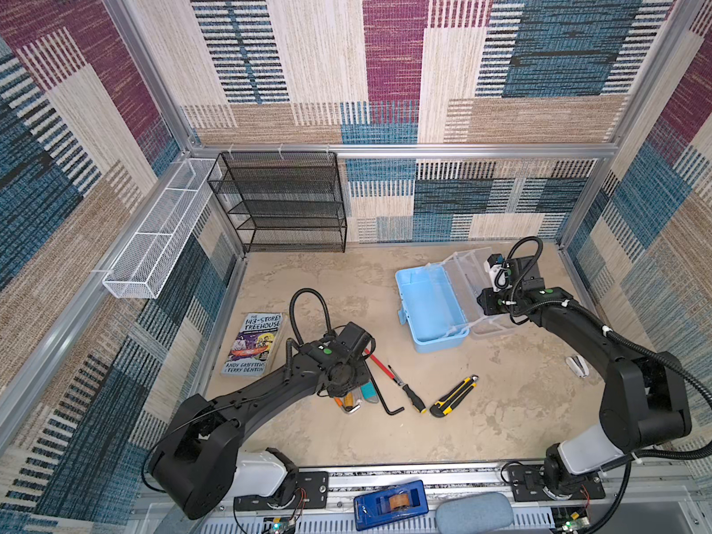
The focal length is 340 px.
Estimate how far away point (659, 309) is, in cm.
83.9
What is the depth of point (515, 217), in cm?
120.0
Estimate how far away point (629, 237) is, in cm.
93.5
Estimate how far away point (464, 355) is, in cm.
95.7
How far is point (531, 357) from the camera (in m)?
0.96
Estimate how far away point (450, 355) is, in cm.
94.5
